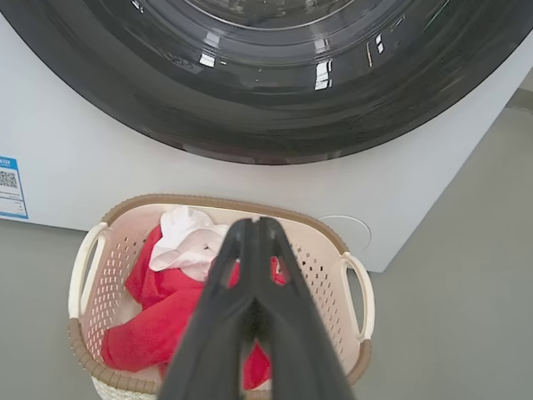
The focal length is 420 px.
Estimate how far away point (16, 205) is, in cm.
53.7
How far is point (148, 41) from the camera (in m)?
0.394
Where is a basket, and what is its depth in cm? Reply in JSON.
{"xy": [101, 303], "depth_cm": 44.9}
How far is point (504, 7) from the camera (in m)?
0.370
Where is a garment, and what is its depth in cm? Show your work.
Position in the image: (186, 249)
Edges: (180, 269), (197, 211)
Span in the image = √((197 - 180)² + (269 - 211)²) = 60 px
Actual span ≈ 6.9 cm
Distance from the camera = focal length × actual span / span in the image = 420 × 6.9 / 60 = 48.3 cm
